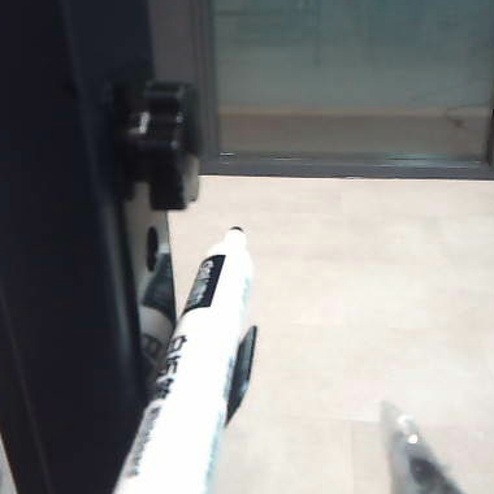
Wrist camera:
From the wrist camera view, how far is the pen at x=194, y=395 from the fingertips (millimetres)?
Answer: 16
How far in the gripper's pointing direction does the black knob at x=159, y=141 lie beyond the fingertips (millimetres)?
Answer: 27
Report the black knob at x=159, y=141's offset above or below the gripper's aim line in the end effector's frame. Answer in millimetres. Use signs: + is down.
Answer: -41
